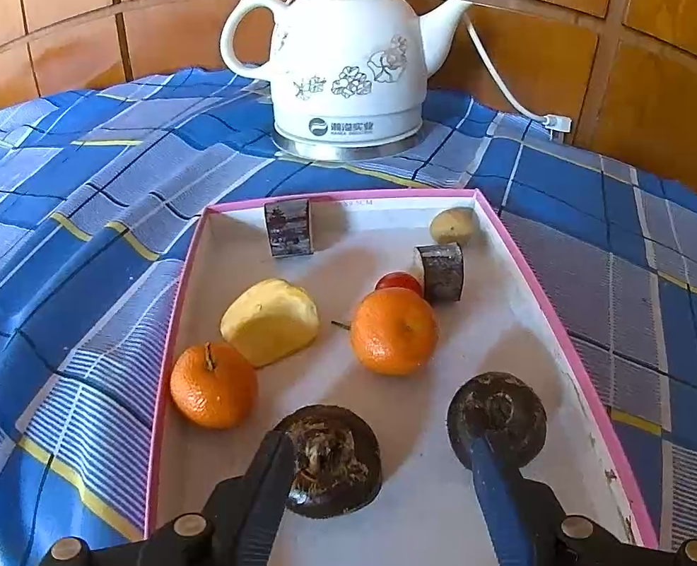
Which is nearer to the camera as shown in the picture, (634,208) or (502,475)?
(502,475)

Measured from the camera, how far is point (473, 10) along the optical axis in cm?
42.6

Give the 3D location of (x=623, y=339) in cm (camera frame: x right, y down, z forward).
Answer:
(17.3, 3.2, 23.3)

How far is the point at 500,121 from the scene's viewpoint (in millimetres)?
480

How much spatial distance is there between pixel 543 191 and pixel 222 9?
0.533 metres

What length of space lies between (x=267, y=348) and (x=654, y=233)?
350mm

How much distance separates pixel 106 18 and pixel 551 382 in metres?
0.888

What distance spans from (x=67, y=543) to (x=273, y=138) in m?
0.417

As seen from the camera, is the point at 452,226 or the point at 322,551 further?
the point at 452,226

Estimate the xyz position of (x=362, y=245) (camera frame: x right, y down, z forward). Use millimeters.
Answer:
(9, -25, 287)

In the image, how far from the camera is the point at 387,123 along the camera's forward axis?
0.373 metres

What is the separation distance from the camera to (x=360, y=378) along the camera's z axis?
0.210 meters

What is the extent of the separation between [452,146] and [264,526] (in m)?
0.410

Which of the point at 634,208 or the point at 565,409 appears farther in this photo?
the point at 634,208

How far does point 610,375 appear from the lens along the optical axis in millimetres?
212

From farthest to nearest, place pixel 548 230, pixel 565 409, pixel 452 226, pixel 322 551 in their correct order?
1. pixel 548 230
2. pixel 452 226
3. pixel 565 409
4. pixel 322 551

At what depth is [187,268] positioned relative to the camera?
0.233 metres

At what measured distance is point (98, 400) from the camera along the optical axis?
18.2 centimetres

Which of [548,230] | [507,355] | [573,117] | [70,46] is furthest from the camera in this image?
[70,46]

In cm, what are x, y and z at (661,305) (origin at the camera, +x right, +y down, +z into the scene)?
(22.8, 1.1, 25.9)

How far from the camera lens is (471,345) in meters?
0.223

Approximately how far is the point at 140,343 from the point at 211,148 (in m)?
0.246

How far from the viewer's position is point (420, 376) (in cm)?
21.0
